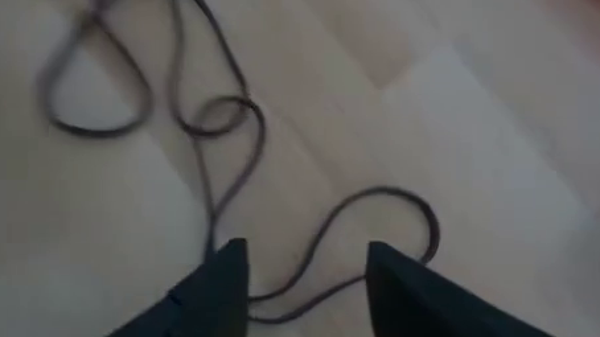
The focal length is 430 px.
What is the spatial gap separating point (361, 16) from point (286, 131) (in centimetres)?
6.6

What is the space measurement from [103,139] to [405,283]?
0.381 ft

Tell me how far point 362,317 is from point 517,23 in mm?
158

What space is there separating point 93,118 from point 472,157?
5.90 inches

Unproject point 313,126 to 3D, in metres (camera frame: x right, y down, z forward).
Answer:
(0.005, -0.016, 0.170)

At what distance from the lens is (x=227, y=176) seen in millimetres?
155

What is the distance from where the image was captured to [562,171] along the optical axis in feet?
0.634

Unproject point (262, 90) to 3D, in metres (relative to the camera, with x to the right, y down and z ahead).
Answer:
(-0.015, -0.030, 0.169)

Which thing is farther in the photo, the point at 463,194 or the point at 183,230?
the point at 463,194

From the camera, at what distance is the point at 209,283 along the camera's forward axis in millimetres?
77

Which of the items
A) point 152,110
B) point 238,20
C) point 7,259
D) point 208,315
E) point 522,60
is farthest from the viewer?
point 522,60

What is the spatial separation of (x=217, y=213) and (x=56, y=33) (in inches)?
3.58

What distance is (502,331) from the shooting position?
6.3 centimetres

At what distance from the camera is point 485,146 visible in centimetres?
18.8

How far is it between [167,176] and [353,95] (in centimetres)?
8.1

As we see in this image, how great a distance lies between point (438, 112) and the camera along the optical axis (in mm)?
187

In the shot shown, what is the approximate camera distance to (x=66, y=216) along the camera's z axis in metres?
0.136

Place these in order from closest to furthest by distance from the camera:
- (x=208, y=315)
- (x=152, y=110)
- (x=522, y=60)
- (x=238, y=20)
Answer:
1. (x=208, y=315)
2. (x=152, y=110)
3. (x=238, y=20)
4. (x=522, y=60)

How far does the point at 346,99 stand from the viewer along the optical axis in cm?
17.7

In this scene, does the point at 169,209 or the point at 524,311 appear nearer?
the point at 169,209

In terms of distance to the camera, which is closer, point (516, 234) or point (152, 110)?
point (152, 110)

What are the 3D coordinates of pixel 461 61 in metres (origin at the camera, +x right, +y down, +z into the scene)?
(0.071, -0.047, 0.199)

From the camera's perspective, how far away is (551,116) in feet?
0.661
